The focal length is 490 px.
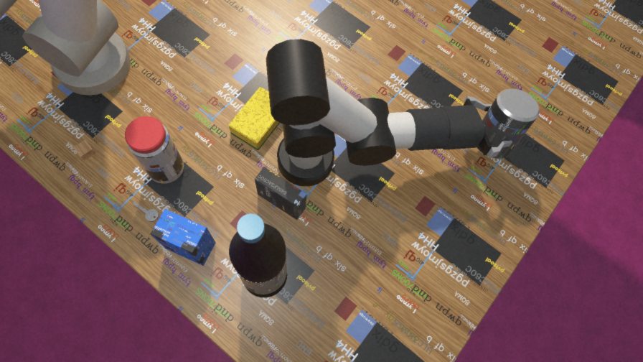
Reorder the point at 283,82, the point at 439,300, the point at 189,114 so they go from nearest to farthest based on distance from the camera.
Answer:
the point at 283,82
the point at 439,300
the point at 189,114

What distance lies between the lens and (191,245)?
0.740 meters

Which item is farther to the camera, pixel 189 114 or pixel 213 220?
pixel 189 114

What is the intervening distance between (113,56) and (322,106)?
0.509 metres

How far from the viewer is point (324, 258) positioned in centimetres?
84.2

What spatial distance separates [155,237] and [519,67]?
0.783 meters

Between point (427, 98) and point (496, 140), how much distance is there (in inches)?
7.20

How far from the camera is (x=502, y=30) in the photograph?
104.2 cm

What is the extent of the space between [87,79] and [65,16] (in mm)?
188

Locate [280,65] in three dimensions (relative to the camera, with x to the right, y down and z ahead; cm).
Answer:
(-5.2, -14.8, 62.7)

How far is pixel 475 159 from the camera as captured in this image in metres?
0.928

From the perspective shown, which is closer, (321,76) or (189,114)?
(321,76)

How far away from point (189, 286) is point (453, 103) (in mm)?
607

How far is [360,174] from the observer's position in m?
0.903

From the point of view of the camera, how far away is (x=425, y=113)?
79.9 cm

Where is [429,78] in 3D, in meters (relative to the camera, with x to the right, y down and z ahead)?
(0.219, -0.207, 0.987)

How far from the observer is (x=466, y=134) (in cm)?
80.5

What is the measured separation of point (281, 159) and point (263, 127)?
72mm

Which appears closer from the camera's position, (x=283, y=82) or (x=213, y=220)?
(x=283, y=82)

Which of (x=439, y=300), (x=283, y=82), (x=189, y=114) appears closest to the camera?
(x=283, y=82)

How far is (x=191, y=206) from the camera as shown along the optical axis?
2.832ft

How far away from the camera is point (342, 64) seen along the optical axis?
98.8 centimetres

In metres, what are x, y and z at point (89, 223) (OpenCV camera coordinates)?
(-0.401, 0.074, 0.842)
